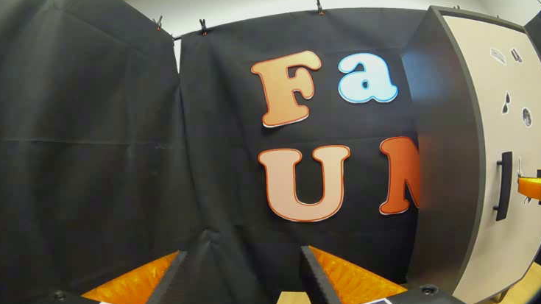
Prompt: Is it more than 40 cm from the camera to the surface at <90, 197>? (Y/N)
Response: Y

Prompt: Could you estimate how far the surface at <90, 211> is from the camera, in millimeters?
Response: That's 504 mm.

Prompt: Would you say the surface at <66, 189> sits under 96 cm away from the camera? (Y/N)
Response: Y

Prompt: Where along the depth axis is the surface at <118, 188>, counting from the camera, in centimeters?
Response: Roughly 60.4 cm from the viewpoint.

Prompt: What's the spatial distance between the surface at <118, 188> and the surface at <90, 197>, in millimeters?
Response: It's about 105 mm.

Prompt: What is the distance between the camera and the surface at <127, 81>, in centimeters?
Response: Its depth is about 66.2 cm.

